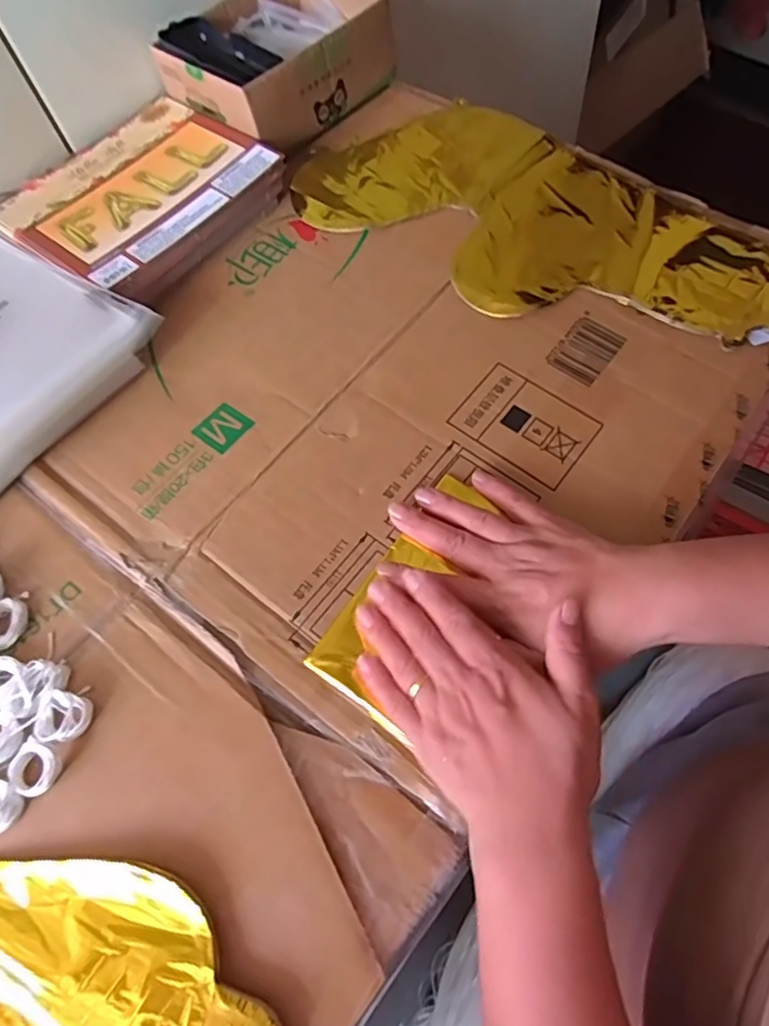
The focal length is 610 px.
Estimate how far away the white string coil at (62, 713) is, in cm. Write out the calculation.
Edges: (32, 719), (91, 718)
Actual size: about 3.3 cm
Size in the image = sqrt((91 - 32)^2 + (719 - 718)^2) = 59 px
Depth = focal length * actual size / size in the image = 610 * 3.3 / 59 = 34.1 cm
